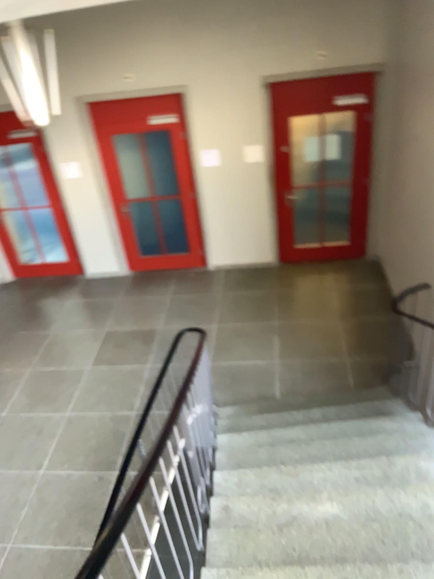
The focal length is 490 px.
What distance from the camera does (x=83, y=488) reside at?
4.12 metres

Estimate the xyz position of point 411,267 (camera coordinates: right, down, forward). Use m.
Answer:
(1.91, -0.21, 4.82)

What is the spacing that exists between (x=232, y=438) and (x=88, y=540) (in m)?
1.36

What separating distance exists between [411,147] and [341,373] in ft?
7.68

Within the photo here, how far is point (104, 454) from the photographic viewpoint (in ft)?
14.4

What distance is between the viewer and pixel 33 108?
3773 millimetres

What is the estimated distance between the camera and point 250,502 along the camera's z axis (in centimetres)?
282

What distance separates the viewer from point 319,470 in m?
3.15

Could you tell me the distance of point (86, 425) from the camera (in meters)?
4.74

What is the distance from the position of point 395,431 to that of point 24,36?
3.99 meters

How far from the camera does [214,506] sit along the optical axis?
279 cm

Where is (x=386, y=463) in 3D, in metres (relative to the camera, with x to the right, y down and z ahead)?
(1.10, 1.14, 3.17)

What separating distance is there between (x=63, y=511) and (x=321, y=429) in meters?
2.19

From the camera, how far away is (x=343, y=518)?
2602 mm

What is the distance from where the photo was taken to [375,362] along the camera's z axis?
16.2 feet

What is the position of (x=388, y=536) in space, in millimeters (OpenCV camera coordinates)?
(853, 1238, 2432)
